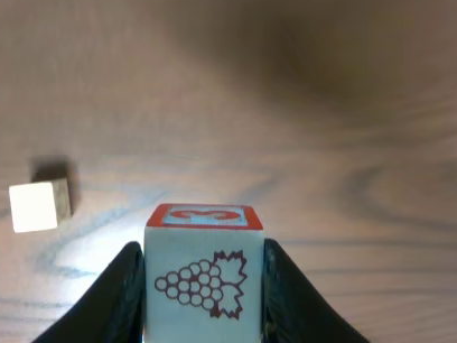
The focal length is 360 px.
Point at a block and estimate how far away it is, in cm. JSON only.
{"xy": [203, 238], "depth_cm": 8.5}
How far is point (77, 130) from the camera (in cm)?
27.6
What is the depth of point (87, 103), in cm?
27.6
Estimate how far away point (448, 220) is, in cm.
26.3
